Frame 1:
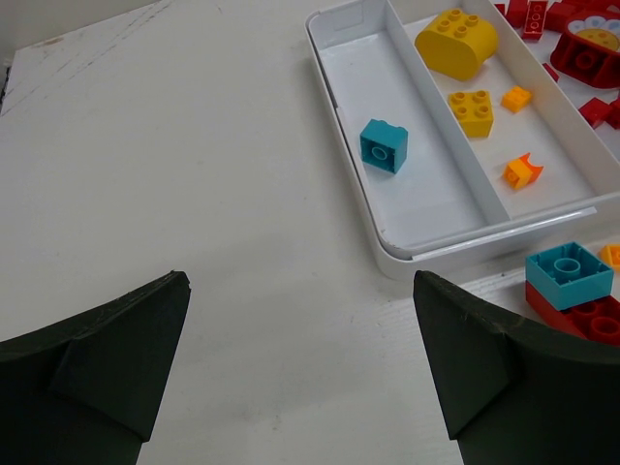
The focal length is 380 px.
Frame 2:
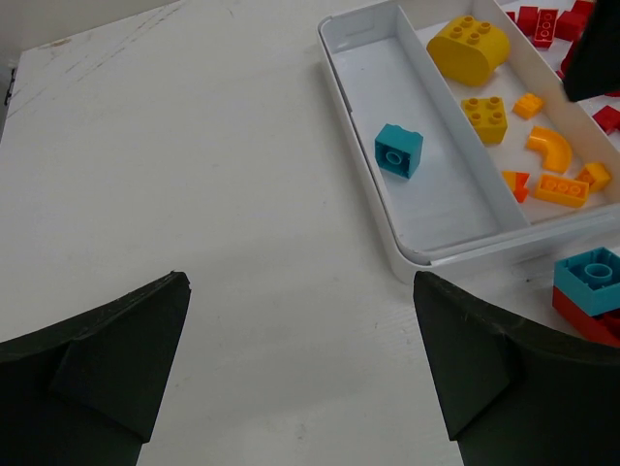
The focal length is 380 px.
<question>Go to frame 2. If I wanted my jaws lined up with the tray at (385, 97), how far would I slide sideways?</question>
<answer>Right 74 millimeters</answer>
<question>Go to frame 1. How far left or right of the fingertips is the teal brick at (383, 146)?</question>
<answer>Right 60 millimeters</answer>
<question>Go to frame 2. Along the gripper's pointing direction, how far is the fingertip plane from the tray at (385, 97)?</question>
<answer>239 millimeters</answer>
